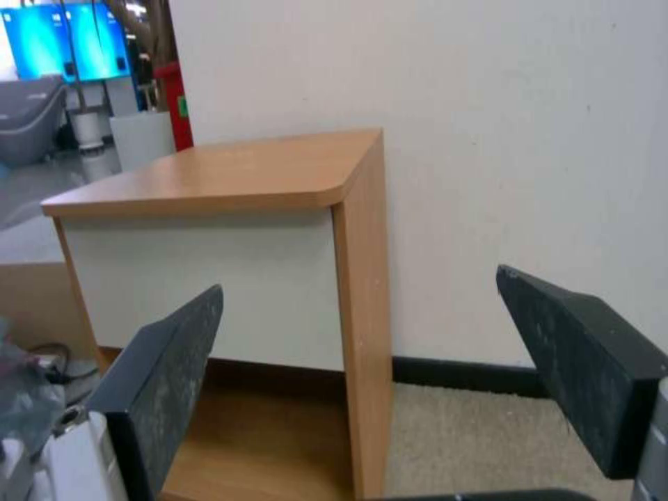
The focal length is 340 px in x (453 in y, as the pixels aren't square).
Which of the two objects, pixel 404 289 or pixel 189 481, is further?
pixel 404 289

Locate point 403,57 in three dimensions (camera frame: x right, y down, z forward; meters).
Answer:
(0.124, -0.264, 0.609)

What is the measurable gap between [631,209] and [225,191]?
69.1cm

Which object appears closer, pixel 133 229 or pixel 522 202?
pixel 133 229

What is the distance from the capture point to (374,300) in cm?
52.0

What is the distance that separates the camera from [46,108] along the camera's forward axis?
379.4 cm

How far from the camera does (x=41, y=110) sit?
373.5 centimetres

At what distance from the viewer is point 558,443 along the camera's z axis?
63.4 centimetres

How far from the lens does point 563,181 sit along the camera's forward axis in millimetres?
612

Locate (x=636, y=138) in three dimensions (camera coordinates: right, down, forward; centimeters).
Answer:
(51.0, -14.6, 56.7)

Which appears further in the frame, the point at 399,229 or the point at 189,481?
the point at 399,229

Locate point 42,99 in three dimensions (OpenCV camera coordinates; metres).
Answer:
(-3.257, -1.285, 3.747)

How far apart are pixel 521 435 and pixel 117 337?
2.355 feet

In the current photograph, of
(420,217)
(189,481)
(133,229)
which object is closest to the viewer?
(133,229)

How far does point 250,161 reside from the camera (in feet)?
1.649

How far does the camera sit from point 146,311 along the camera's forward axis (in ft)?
1.502

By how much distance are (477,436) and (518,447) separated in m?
0.071

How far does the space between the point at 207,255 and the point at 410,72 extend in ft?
1.429

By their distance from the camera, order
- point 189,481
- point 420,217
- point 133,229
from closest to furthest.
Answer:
point 133,229 < point 189,481 < point 420,217

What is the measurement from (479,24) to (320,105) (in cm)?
29.8

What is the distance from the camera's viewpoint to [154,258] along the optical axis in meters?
0.425

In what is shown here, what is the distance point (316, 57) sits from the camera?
64.1 centimetres

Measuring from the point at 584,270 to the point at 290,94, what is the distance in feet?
2.063
